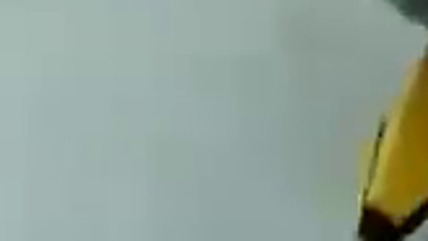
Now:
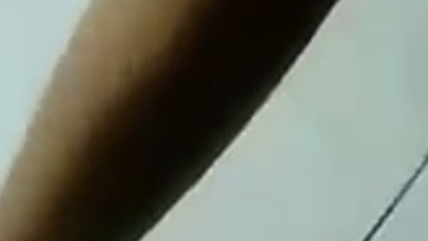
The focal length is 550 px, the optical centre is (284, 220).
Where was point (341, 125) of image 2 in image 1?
[217, 195]
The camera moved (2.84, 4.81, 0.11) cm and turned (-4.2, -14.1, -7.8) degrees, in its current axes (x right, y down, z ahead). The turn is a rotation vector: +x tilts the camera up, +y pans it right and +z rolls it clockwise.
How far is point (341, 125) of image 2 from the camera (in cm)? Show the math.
Same point in image 1: (217, 195)
Lens distortion: small
With the camera's turn undone = (217, 195) rotated by (4.2, 14.1, 7.8) degrees = (360, 155)
Shift in y = 155 - 125 = 30 px
Pixels from centre = 155 - 220 = -65 px
Depth = (focal length · move down - pixels from centre · move ahead) / shift = (550 · 4.81 - (-65) · 0.11) / 30 = (2645.5 - (-7.15)) / 30 = 2652.65 / 30 = 88.4 cm
